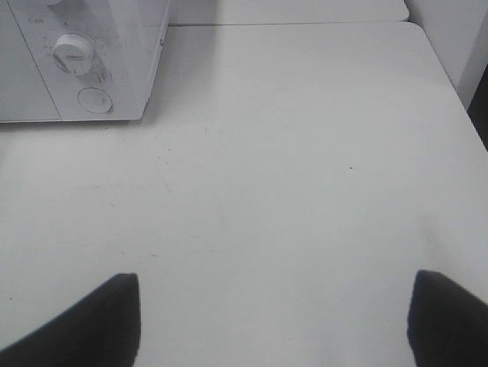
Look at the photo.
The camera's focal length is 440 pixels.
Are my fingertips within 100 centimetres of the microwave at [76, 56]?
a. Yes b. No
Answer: a.
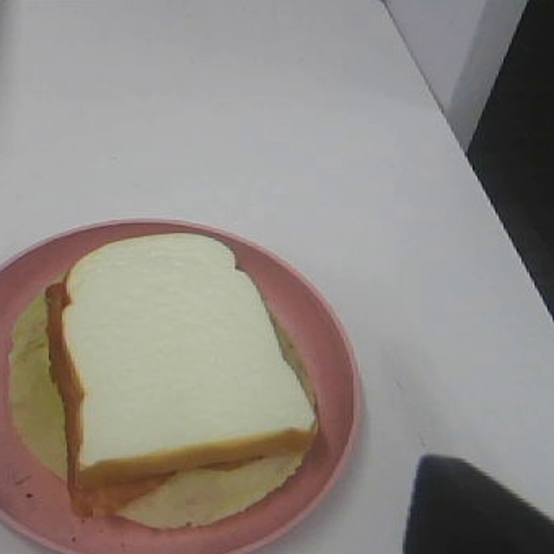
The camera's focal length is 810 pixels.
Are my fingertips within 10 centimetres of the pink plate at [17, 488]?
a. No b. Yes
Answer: a.
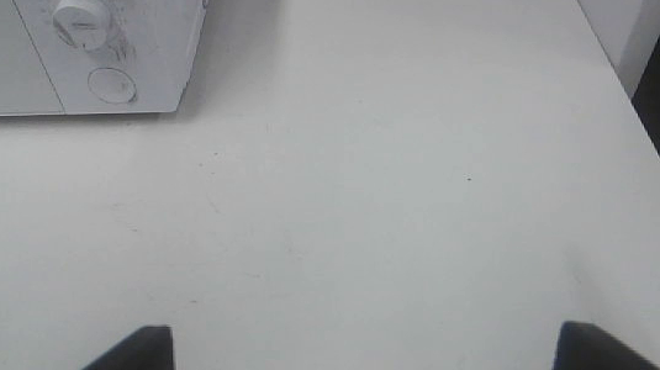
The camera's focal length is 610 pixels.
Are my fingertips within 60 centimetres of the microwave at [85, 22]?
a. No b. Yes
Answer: b.
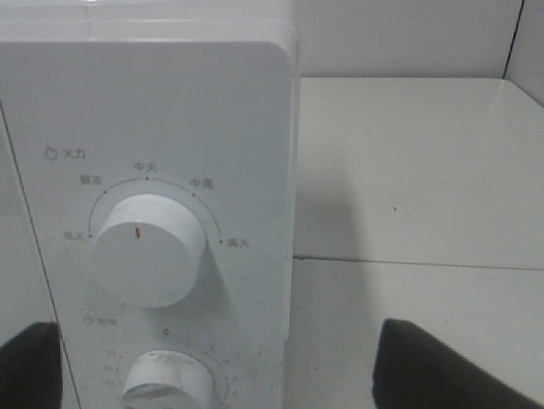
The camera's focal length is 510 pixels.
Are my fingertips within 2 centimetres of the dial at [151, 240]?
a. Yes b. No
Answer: b.
